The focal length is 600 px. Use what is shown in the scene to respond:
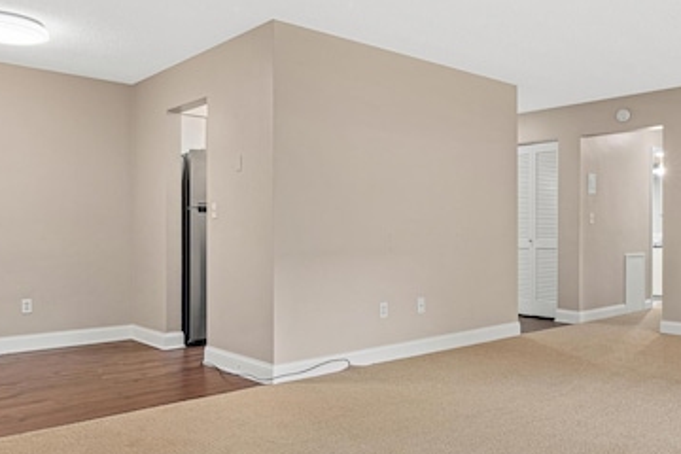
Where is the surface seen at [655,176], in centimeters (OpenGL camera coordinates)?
(484, 77, -879)

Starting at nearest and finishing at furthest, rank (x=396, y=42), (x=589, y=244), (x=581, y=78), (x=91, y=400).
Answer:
1. (x=91, y=400)
2. (x=396, y=42)
3. (x=581, y=78)
4. (x=589, y=244)

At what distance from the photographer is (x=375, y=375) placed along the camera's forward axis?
4.19m

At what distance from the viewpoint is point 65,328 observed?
574cm

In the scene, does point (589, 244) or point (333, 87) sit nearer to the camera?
point (333, 87)

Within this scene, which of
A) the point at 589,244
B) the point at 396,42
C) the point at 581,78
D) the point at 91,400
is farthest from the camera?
the point at 589,244

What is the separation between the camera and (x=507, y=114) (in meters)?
5.77

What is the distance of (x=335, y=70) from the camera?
4.43m

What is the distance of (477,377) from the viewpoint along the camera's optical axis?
13.4 feet

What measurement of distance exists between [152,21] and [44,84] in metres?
2.00

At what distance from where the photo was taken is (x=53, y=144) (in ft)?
18.8

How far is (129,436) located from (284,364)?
48.3 inches

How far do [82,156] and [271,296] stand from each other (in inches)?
112

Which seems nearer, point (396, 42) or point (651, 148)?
point (396, 42)

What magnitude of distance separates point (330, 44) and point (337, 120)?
543 millimetres

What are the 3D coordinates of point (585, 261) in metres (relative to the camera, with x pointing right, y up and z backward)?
(2.81, -0.40, -6.61)

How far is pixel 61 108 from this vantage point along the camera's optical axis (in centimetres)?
577

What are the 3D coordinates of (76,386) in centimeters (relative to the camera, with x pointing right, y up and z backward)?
(-175, -107, -419)

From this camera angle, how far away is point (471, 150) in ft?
17.7

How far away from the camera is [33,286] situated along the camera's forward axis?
560cm

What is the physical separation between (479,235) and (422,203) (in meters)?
0.80

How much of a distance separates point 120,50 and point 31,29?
79 cm

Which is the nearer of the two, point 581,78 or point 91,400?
point 91,400
